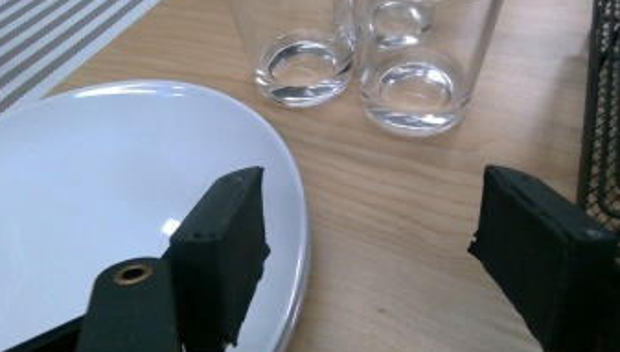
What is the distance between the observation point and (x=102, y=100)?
0.234 metres

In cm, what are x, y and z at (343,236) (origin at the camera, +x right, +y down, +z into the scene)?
(1.6, 2.9, 18.9)

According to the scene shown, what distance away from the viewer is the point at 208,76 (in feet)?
0.903

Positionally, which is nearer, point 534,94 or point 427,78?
point 427,78

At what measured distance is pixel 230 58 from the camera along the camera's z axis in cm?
28.5

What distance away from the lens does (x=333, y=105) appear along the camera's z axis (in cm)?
24.4

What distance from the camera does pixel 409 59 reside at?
0.179 meters

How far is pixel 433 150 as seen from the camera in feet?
0.700

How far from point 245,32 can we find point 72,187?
0.404 feet

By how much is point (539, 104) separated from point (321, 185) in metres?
0.139

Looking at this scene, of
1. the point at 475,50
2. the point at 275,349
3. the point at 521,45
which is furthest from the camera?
the point at 521,45

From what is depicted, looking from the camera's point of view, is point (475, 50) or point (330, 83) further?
point (330, 83)

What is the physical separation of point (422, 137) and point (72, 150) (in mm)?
195

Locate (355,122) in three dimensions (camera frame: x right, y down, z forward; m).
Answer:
(0.027, -0.031, 0.233)

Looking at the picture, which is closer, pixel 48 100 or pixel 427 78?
pixel 427 78

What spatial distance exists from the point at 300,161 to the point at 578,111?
0.162m

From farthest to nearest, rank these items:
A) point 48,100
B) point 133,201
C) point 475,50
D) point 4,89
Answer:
point 4,89 > point 48,100 > point 133,201 > point 475,50

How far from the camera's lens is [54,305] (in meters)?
0.181

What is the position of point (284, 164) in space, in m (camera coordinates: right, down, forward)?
(-0.011, -0.005, 0.186)

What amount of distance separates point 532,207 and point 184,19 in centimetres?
31.3

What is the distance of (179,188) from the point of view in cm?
21.1

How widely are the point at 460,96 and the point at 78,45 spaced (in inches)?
11.26

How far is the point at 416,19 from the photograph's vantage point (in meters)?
0.161
